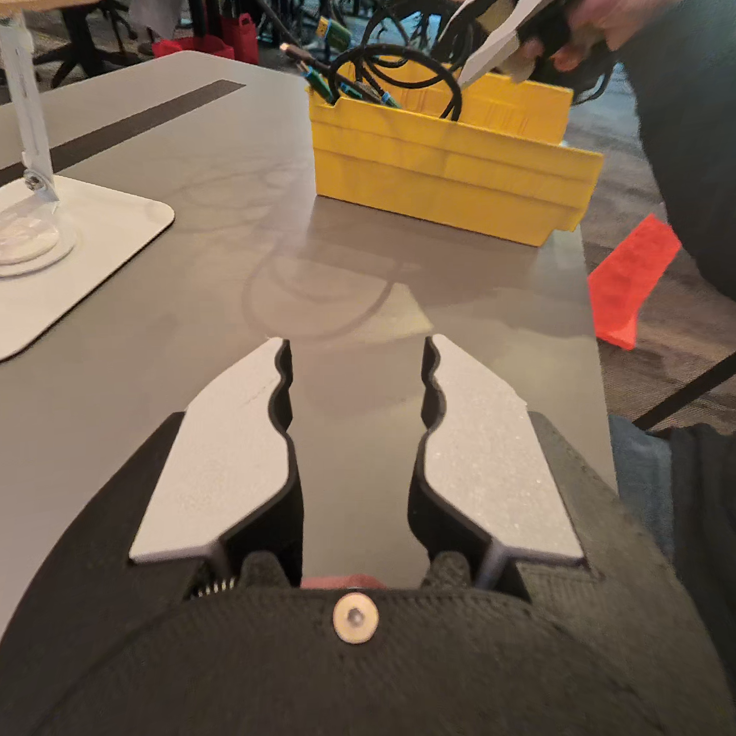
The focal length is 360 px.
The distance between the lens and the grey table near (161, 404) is 0.23 metres.
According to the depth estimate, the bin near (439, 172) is 0.37 metres from the camera.
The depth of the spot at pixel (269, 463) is 0.08 metres.
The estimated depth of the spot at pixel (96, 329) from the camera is 0.26 metres.
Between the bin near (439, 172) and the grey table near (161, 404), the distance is 0.33 metres.
